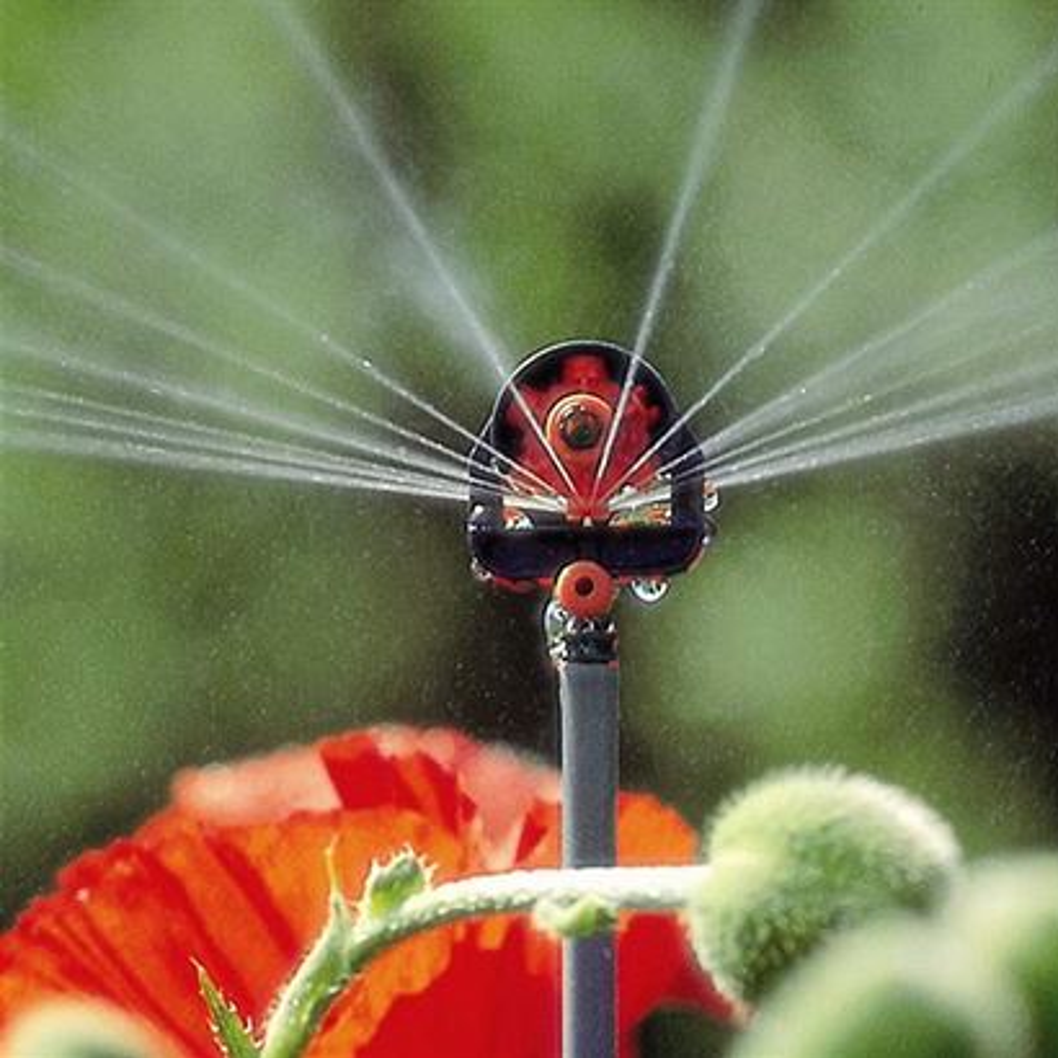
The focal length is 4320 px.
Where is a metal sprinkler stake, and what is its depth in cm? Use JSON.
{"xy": [587, 574], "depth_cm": 62.9}
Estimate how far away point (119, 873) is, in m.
0.636
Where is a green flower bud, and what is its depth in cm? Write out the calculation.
Position in the image: (808, 870)
Opposite edges: (692, 932), (927, 808)
Apparent span = √((927 − 692)² + (932 − 808)²) = 266 px
True span ≈ 2.8 cm
Depth = focal length × true span / apparent span = 4320 × 2.8 / 266 = 45.5 cm
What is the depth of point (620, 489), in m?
0.639
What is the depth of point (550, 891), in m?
0.473
